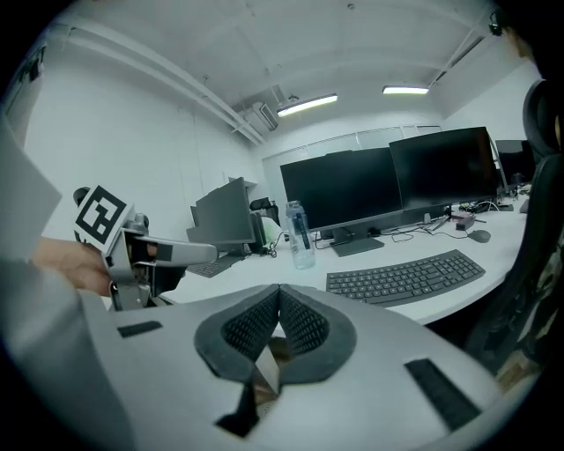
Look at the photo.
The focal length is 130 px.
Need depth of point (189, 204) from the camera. About 146.1 centimeters.
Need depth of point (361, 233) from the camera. About 60.8 centimeters.
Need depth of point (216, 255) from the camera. About 16.8 centimeters.
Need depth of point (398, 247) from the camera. About 42.0 centimeters.
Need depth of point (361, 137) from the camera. About 241.7 centimeters.
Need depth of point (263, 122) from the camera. About 265.7 centimeters.
